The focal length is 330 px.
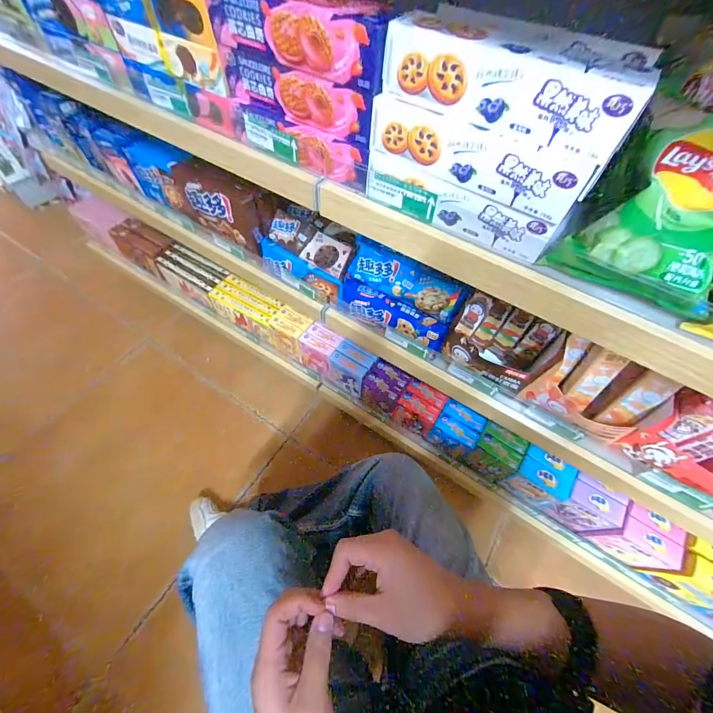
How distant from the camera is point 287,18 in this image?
33.9 centimetres

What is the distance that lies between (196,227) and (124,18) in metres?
0.361

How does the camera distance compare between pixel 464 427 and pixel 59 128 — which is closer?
pixel 464 427

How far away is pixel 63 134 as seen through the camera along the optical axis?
80.4 centimetres

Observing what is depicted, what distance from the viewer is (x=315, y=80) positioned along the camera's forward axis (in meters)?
0.373

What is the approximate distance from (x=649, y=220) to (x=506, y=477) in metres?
0.567

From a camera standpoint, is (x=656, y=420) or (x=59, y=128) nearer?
(x=656, y=420)

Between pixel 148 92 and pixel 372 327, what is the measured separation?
0.533m

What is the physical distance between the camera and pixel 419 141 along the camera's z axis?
0.357m

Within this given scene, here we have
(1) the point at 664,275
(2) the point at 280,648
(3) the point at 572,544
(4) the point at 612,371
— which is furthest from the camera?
(3) the point at 572,544

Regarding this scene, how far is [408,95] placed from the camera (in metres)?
0.338

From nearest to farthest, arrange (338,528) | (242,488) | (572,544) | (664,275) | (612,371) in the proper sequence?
1. (664,275)
2. (612,371)
3. (338,528)
4. (572,544)
5. (242,488)

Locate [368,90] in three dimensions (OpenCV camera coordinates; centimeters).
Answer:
(1.3, -28.1, 35.0)

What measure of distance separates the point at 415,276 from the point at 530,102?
30.5 cm

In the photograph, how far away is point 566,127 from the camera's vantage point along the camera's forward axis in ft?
0.951

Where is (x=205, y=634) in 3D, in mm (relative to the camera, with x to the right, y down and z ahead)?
(-166, 304, 362)

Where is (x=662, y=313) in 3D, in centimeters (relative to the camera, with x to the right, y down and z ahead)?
(32.4, -4.6, 35.1)

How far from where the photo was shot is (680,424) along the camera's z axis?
458 mm

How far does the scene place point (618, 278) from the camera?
0.359 m

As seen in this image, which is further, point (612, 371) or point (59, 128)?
point (59, 128)

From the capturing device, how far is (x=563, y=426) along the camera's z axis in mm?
556

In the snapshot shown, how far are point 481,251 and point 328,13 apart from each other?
28.4 centimetres

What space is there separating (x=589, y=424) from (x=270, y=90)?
65.9 cm
